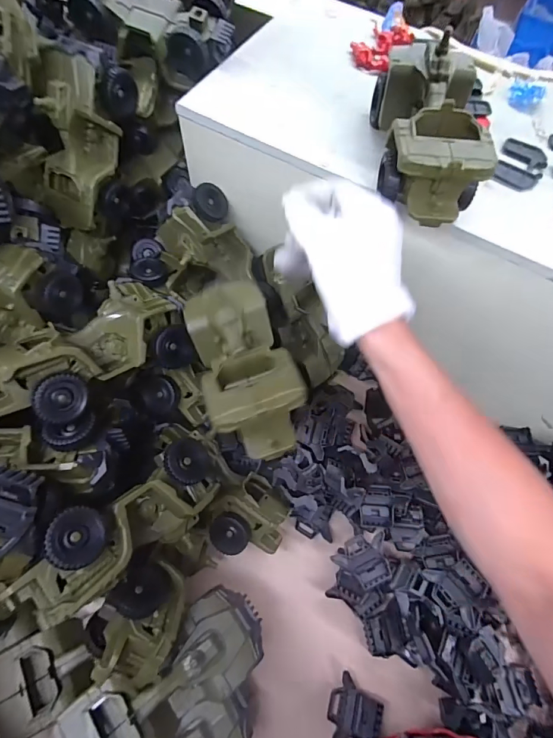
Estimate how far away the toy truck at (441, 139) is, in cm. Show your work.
Endpoints: (406, 45), (449, 224)
Actual size ≈ 16.6 cm
Size in the image = √((449 - 406)² + (224 - 45)²) = 184 px
Focal length ≈ 390 px
Distance from the camera = focal length · actual size / size in the image = 390 · 16.6 / 184 = 35.2 cm
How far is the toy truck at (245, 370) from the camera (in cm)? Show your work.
Endpoints: (202, 290), (282, 454)
Actual size ≈ 16.7 cm
Size in the image = √((282 - 202)² + (454 - 290)²) = 182 px
Distance from the camera = focal length · actual size / size in the image = 390 · 16.7 / 182 = 35.8 cm
